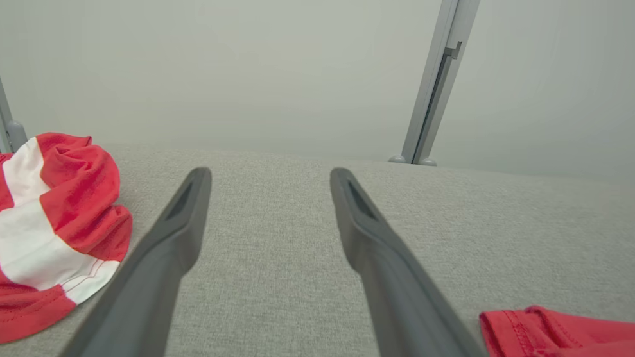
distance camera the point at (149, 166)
36.5 centimetres
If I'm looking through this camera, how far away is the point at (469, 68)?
66.2 centimetres
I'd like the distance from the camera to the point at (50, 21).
57.6 centimetres
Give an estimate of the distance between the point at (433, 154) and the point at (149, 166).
62.2 centimetres
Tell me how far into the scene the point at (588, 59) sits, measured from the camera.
65.5 centimetres
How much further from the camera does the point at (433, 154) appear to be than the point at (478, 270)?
49.2 centimetres
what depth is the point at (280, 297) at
22.7 centimetres
